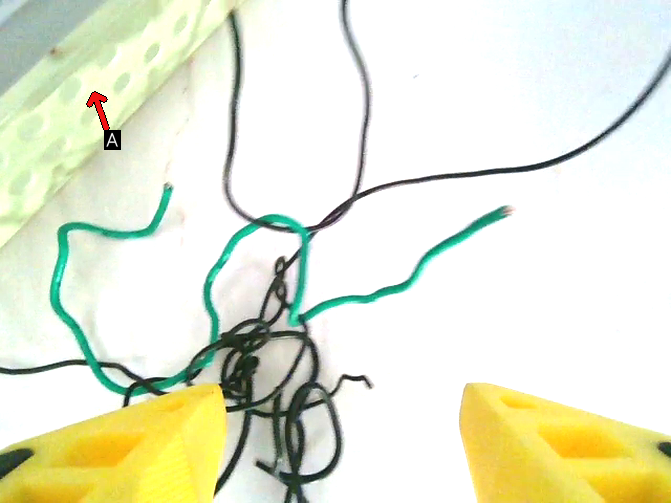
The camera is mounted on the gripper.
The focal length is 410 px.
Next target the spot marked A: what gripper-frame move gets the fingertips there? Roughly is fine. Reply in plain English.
To get to the spot marked A: 7 centimetres to the left, 6 centimetres up and 6 centimetres forward.
